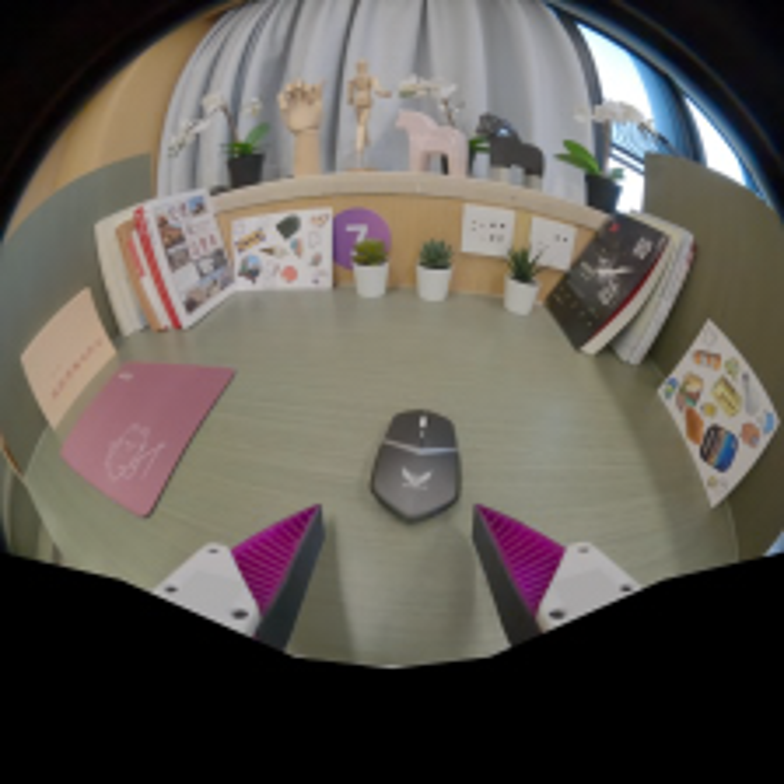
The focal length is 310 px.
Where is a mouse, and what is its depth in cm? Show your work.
Pixel: (418, 460)
Endpoints: (376, 465), (460, 465)
Apparent size = 460 - 376 = 84 px
True size ≈ 6.0 cm
Distance = focal length * true size / apparent size = 310 * 6.0 / 84 = 22.1 cm
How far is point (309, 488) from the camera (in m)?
0.22
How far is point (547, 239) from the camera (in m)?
0.44
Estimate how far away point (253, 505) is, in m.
0.21
